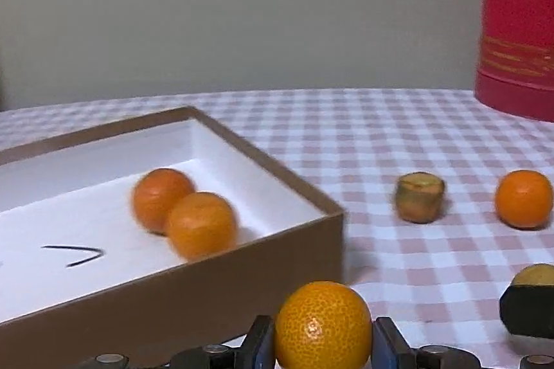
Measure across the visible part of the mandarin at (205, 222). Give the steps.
Physical size ≈ 3.8 cm
Edge pixels: (166, 234), (235, 214)
Size in the image = √((235 - 166)² + (234 - 214)²) = 72 px
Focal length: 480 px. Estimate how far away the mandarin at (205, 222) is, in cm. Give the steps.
Depth = focal length · physical size / size in the image = 480 · 3.8 / 72 = 25.3 cm
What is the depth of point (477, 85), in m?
0.533
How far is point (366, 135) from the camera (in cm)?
42.9
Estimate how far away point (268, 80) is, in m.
0.606
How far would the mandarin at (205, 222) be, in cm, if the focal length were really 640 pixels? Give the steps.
Depth = focal length · physical size / size in the image = 640 · 3.8 / 72 = 33.8 cm
